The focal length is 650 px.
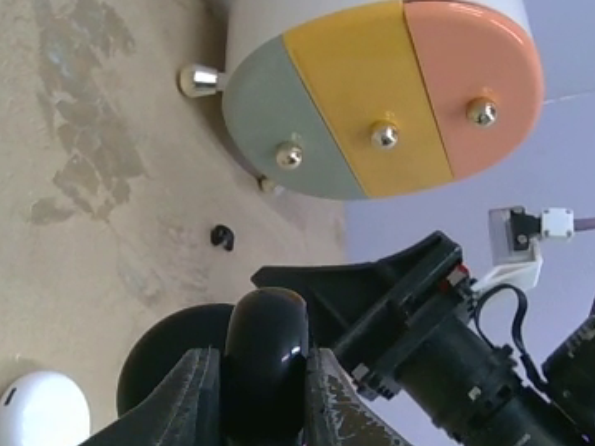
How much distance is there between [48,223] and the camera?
1.071 ft

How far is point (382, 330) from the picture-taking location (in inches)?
14.72

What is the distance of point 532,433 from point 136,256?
0.25m

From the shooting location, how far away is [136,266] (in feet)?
1.29

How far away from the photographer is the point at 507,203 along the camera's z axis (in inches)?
33.81

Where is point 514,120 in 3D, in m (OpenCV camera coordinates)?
(0.166, -0.078, 0.495)

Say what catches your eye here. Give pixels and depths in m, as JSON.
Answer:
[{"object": "glossy black round charging case", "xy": [266, 327], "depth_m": 0.145}, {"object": "white round case", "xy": [37, 418], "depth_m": 0.269}, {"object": "round white cabinet", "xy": [382, 98], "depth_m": 0.472}]

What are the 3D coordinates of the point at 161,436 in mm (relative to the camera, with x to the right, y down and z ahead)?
(-19, 31, 91)

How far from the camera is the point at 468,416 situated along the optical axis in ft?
1.20

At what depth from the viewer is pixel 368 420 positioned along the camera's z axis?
3.87 inches

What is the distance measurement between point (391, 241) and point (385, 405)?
224 mm

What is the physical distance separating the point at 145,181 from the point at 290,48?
0.13 meters

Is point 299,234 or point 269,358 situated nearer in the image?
point 269,358

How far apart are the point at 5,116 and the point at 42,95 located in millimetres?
33

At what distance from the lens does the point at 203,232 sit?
0.48 m

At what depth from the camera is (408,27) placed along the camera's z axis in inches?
16.33

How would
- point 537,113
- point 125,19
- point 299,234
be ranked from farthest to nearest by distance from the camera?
point 299,234, point 537,113, point 125,19

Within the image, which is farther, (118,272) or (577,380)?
(118,272)
